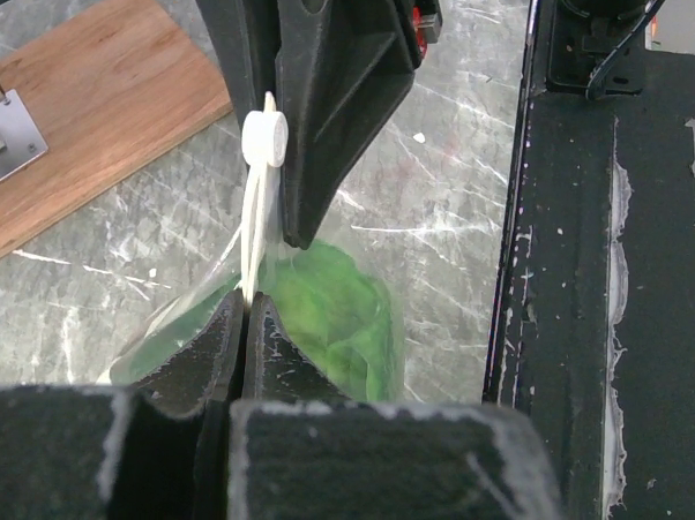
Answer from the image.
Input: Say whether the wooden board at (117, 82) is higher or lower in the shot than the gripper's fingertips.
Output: higher
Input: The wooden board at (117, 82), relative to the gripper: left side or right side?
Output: left
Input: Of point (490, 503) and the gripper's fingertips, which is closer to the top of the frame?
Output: the gripper's fingertips
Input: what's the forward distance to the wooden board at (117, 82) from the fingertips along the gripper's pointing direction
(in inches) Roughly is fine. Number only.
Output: 14
